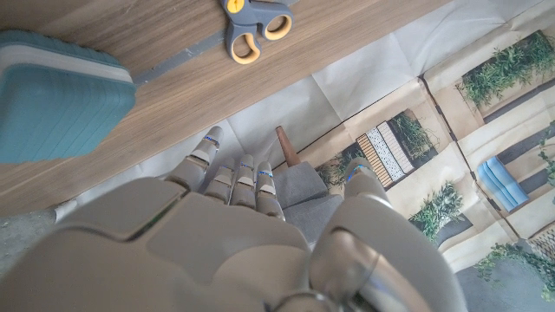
Prompt: Compute the depth of the scissors at (x=253, y=25) in camera coordinates. Answer in a sentence.
Response: The range from the camera to the scissors at (x=253, y=25) is 21.2 cm.

Prompt: How far does the camera sit from pixel (x=192, y=114)? Answer in a sentence.
Response: In camera coordinates, pixel (x=192, y=114) has a depth of 37.9 cm.

Prompt: Find which of the teal ribbed case at (x=60, y=94) and pixel (x=427, y=81) lies farther from the camera. Answer in a sentence.
Response: Of the pair the teal ribbed case at (x=60, y=94) and pixel (x=427, y=81), the one farther out is pixel (x=427, y=81).

